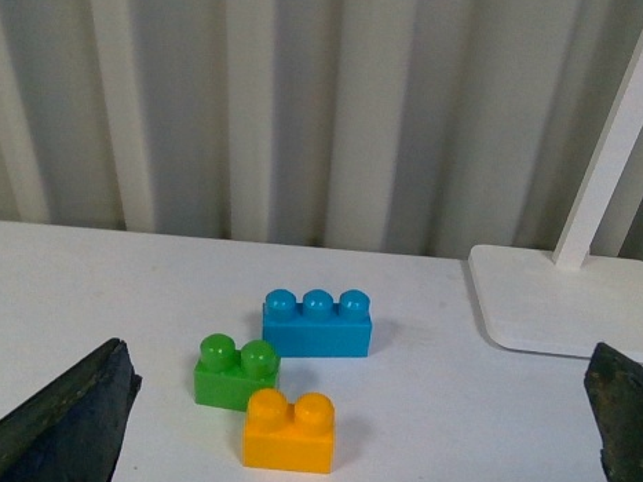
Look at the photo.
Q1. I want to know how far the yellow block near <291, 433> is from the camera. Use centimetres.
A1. 38

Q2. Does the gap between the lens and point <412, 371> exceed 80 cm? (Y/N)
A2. N

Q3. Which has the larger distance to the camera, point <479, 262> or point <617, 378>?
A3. point <479, 262>

